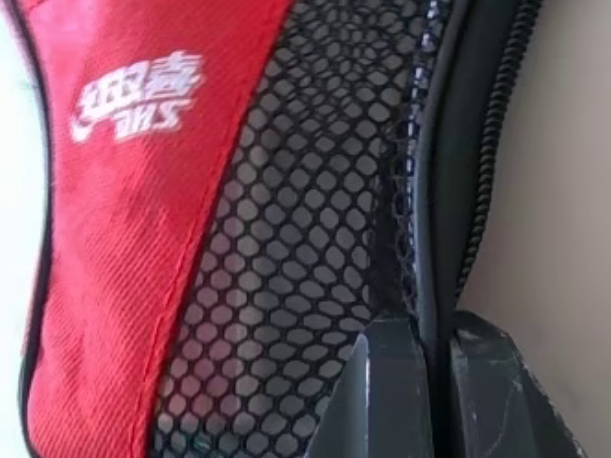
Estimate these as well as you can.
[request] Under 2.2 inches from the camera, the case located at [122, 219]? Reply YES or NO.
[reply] NO.
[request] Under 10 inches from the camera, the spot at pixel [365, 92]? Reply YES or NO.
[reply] YES.
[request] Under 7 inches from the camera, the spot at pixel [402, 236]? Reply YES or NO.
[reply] YES.
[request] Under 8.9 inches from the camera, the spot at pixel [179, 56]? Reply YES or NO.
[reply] YES.
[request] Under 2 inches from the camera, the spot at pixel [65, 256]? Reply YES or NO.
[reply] NO.
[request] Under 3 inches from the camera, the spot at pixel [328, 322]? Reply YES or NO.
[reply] NO.
